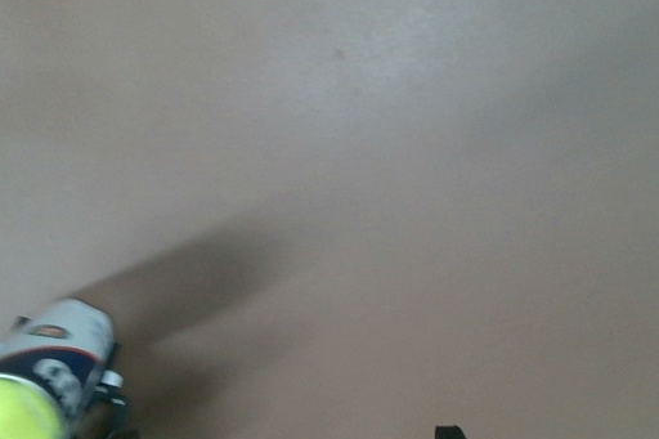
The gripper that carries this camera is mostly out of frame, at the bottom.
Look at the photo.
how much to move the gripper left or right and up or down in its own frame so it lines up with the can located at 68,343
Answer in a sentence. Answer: It's 17.7 cm to the left and 3.1 cm down in the gripper's frame.
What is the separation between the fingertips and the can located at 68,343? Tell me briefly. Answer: Roughly 27.4 cm.
